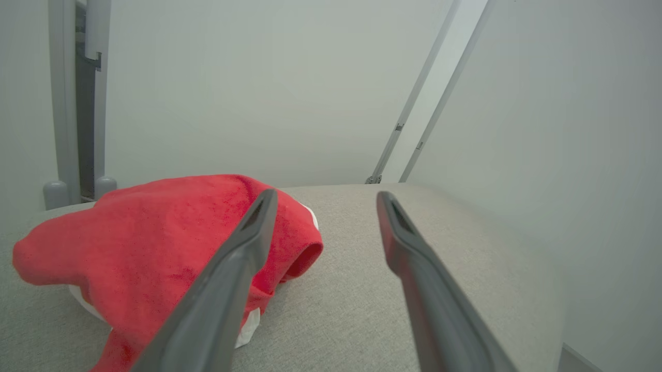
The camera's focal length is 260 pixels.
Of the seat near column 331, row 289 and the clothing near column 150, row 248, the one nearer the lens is the clothing.
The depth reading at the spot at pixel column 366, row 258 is 14.7 in.
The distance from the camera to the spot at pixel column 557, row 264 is 26.3 in.
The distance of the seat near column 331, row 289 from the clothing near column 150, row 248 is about 7.8 in.
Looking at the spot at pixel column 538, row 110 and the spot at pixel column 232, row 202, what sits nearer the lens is the spot at pixel column 232, row 202.
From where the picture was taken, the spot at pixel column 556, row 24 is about 27.4 in away.
